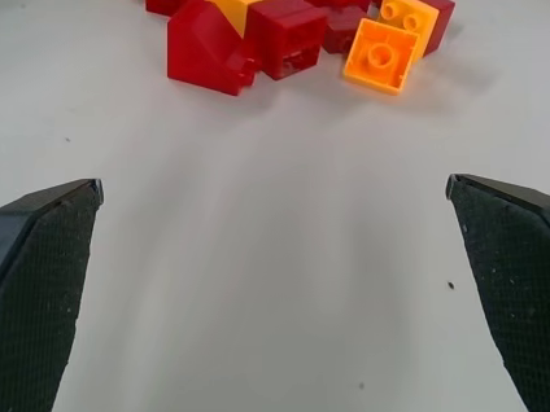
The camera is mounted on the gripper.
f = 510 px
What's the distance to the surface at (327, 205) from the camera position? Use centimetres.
Close to 21.0 centimetres.

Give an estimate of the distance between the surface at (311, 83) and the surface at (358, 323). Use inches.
The distance is about 5.6 inches.

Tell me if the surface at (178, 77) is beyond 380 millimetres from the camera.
no

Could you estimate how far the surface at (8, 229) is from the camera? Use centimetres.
It's 7.0 centimetres away.

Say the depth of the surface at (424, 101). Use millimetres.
About 273 millimetres from the camera.

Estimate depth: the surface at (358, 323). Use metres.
I'd say 0.174 metres.

